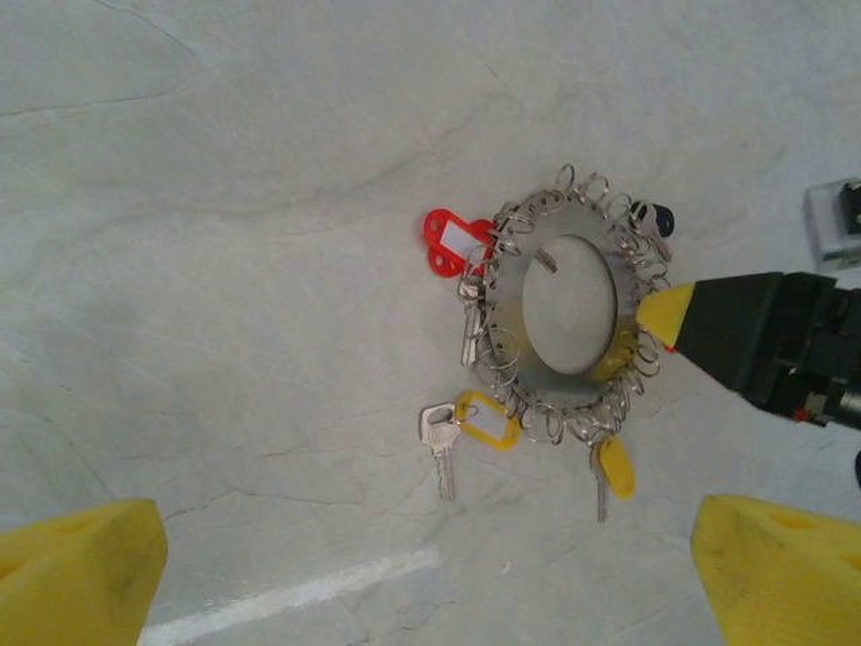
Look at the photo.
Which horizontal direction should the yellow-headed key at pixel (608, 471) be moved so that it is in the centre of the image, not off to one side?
Left
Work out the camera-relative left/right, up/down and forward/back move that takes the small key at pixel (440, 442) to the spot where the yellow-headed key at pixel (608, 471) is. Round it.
Right 4 in, down 1 in, forward 3 in
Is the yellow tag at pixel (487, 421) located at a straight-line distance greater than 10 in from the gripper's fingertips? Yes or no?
No
